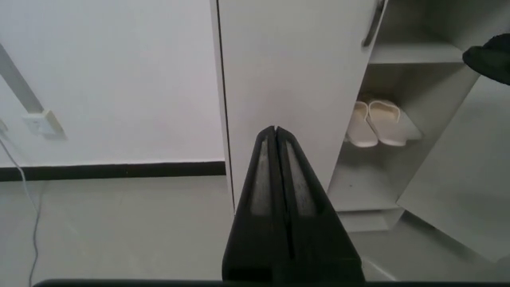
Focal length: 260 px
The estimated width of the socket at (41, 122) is 8.7 cm.
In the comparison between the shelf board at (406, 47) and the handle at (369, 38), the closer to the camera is the handle.
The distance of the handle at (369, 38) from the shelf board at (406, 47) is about 21.0 cm.
